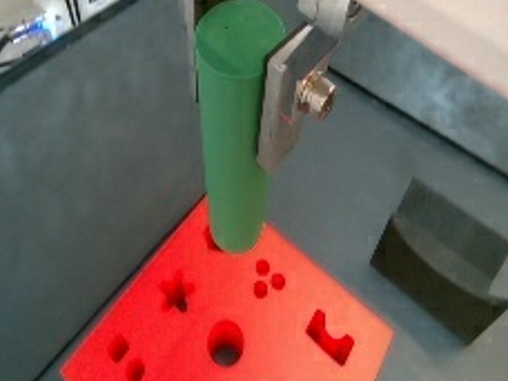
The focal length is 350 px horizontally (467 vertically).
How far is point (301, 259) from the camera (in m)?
0.381
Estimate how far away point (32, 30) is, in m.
0.605
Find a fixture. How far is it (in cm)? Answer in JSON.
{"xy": [451, 255], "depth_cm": 42.9}
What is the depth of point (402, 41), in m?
0.562
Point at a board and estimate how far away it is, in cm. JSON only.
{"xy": [141, 377], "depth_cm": 34.4}
